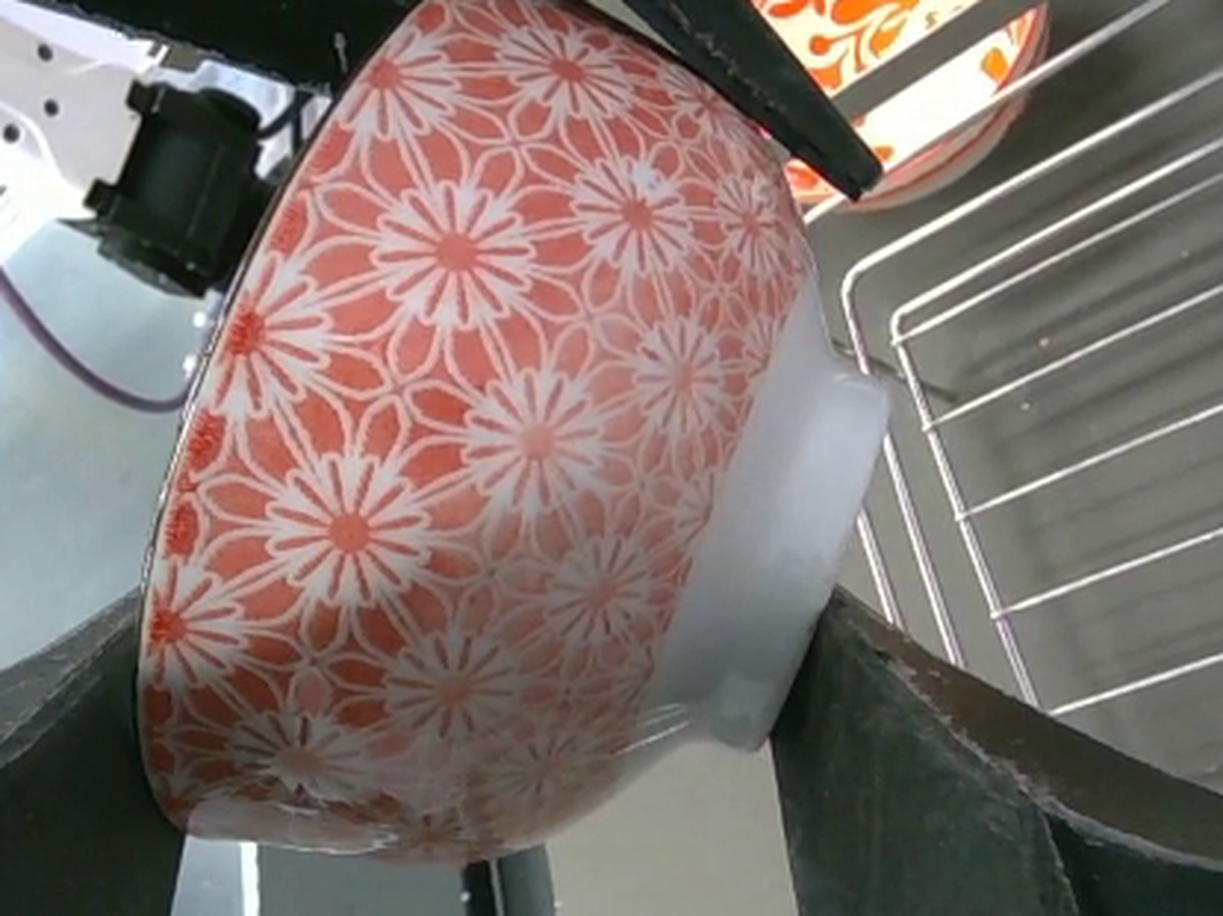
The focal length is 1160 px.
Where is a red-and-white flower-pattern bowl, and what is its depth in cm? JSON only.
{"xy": [528, 449], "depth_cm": 10.2}
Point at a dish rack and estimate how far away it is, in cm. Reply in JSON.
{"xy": [1162, 508], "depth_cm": 31.8}
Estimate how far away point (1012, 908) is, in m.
0.07
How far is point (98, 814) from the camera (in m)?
0.11
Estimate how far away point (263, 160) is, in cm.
64.9
